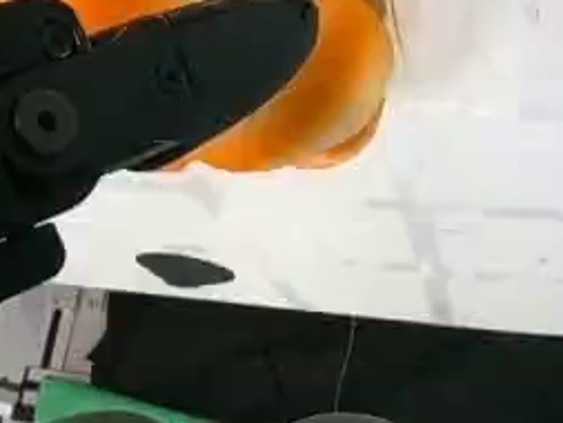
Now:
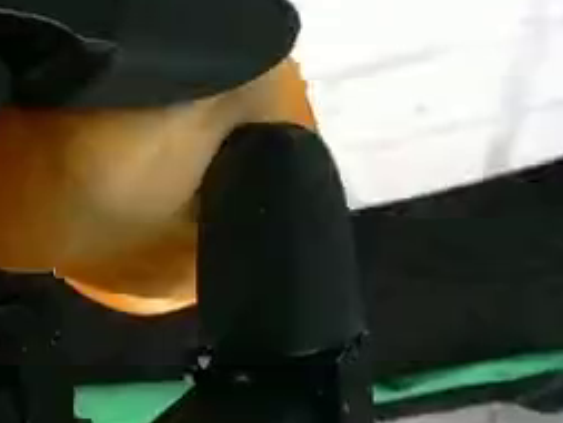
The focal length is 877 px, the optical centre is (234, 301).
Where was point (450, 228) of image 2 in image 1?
[547, 373]
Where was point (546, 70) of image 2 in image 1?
out of view
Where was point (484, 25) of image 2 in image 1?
out of view
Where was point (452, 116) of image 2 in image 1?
out of view
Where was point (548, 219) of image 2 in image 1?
out of view
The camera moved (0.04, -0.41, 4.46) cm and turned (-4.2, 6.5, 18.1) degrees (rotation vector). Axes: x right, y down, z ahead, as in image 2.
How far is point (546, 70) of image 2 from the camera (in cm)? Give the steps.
Match in image 1: out of view, so can't triangulate
Depth ≈ 32.3 cm
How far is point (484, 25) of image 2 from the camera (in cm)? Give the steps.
Match in image 1: out of view, so can't triangulate
Depth ≈ 27.0 cm
